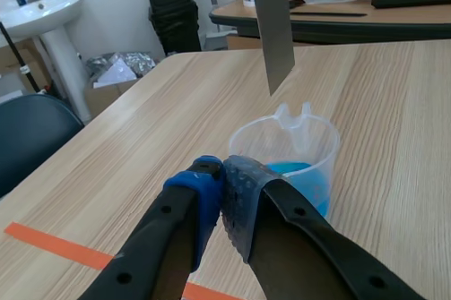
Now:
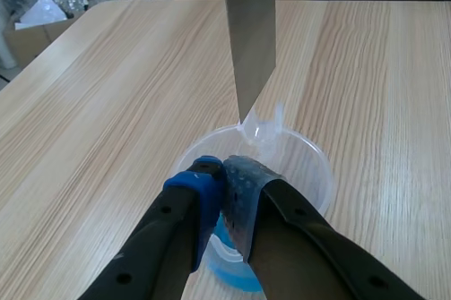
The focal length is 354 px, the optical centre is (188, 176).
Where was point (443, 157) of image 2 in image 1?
[450, 149]
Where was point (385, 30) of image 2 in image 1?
[408, 62]
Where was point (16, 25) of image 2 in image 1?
[94, 84]
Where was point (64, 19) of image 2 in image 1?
[134, 78]
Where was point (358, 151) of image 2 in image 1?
[377, 148]
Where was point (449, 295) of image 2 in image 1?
[446, 241]
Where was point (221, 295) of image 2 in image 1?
hidden
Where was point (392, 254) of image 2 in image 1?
[400, 215]
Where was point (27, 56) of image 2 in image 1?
[101, 110]
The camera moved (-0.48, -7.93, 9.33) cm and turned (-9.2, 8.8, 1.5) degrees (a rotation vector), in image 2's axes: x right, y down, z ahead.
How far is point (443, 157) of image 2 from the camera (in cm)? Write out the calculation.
Same point in image 1: (450, 149)
Lens distortion: small
Corrected for the turn = (450, 149) rotated by (9.2, -8.8, -1.5) degrees = (378, 90)
Shift in y = 90 - 157 = -67 px
Pixels from centre = 90 - 176 = -86 px
Depth = (focal length × move down - pixels from centre × move ahead) / shift = (354 × (-7.93) - (-86) × 9.33) / (-67) = (-2807.22 - (-802.38)) / (-67) = -2004.84 / (-67) = 29.9 cm
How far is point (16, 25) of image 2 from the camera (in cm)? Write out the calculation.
Same point in image 1: (94, 84)
Lens distortion: small
Corrected for the turn = (94, 84) rotated by (9.2, -8.8, -1.5) degrees = (22, 16)
Shift in y = 16 - 25 = -9 px, too small to triangulate
Depth ≈ 191.8 cm
